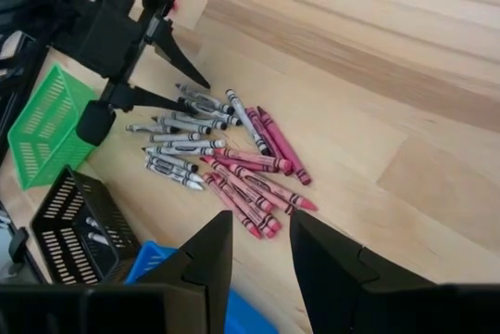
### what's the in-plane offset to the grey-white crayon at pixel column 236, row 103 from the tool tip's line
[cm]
left 1.0, then up 1.0

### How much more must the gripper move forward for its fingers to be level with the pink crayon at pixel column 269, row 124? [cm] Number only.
19.1

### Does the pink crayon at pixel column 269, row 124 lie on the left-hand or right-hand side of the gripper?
right

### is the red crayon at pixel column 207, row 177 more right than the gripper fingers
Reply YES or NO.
NO

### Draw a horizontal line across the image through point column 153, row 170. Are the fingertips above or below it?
below

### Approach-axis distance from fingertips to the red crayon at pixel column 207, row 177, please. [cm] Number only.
19.9

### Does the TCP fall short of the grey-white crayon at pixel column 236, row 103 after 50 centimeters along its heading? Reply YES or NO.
NO

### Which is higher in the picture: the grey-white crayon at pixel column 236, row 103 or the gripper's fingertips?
the grey-white crayon at pixel column 236, row 103

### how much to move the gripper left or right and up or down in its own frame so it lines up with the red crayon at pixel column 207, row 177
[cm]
left 4.0, then down 6.5

